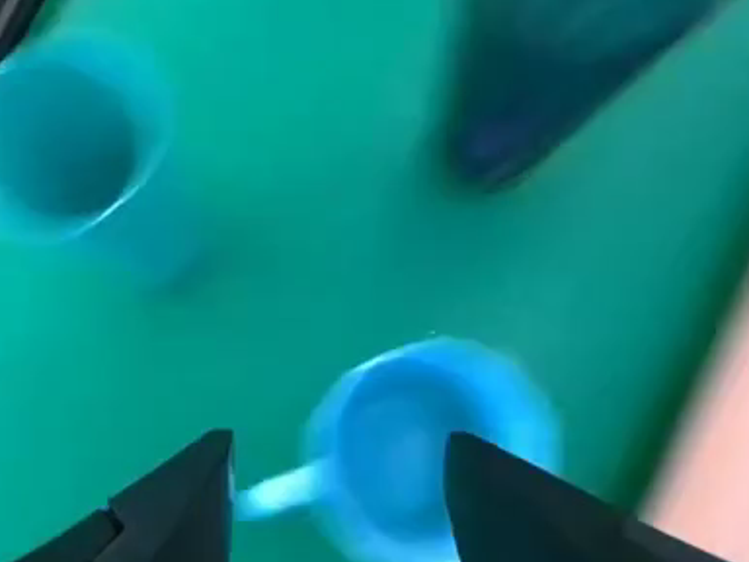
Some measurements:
Ignoring sideways offset, the teal cup at (59, 143) is ahead of the fingertips along the tool axis by 7.3 inches.
The lateral shift required before the jaws line up with the light blue mug at (367, 494) is 0.9 inches right.
From where the picture was taken, the light blue mug at (367, 494) is about 10.3 inches away.
